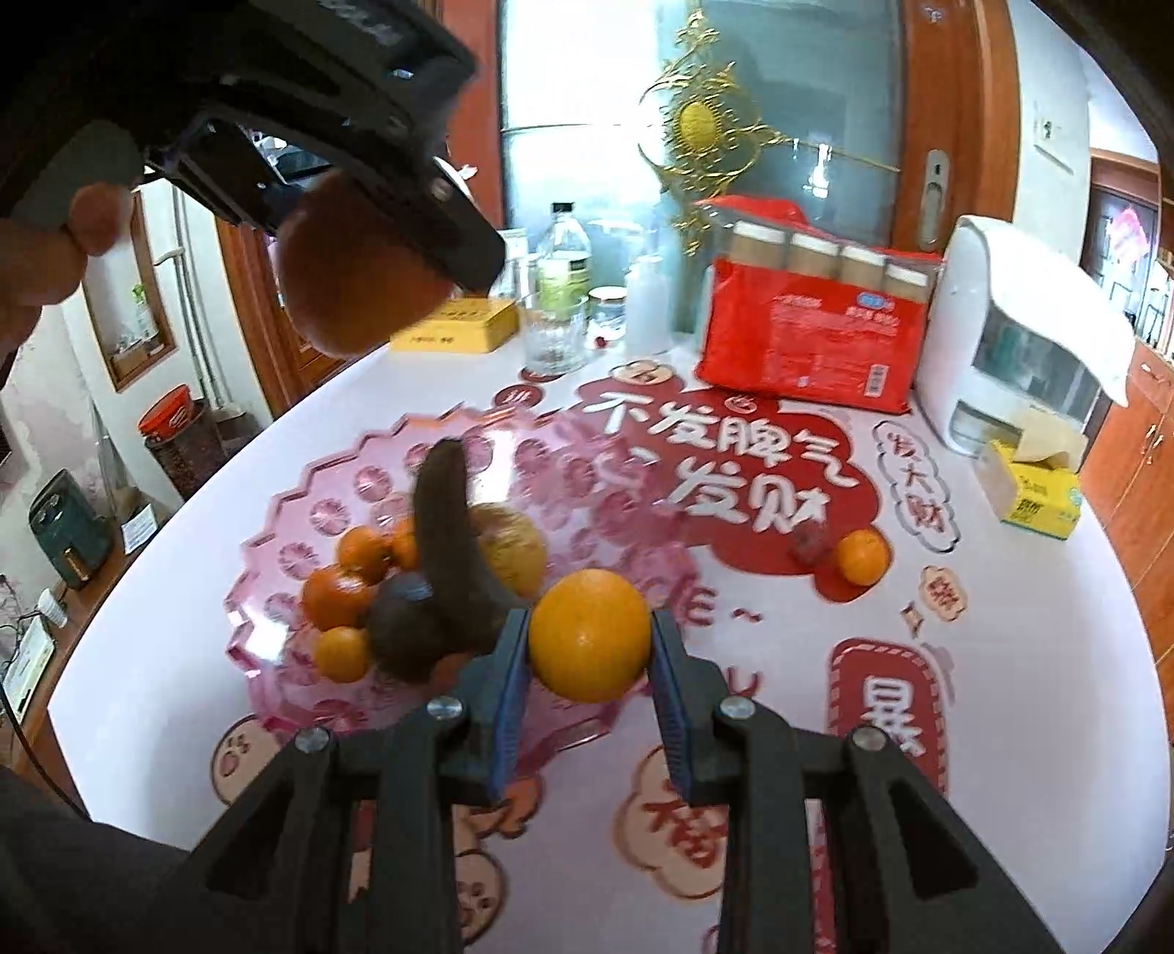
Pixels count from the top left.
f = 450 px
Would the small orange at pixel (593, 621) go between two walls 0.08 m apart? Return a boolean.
True
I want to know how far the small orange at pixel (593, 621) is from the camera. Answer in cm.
10.7 cm
